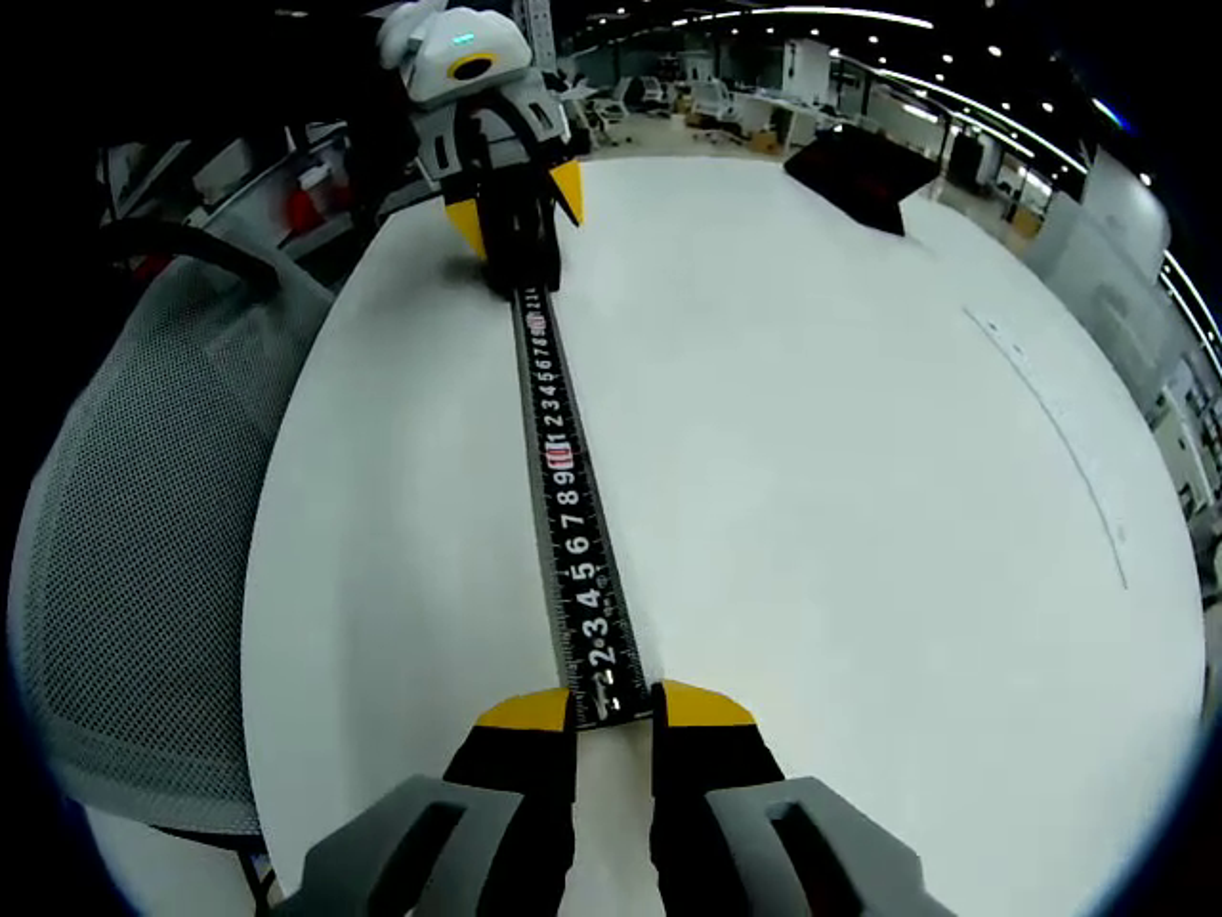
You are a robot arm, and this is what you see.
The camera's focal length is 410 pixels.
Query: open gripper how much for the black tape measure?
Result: ~2.5 cm
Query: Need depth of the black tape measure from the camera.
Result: ~12.5 cm
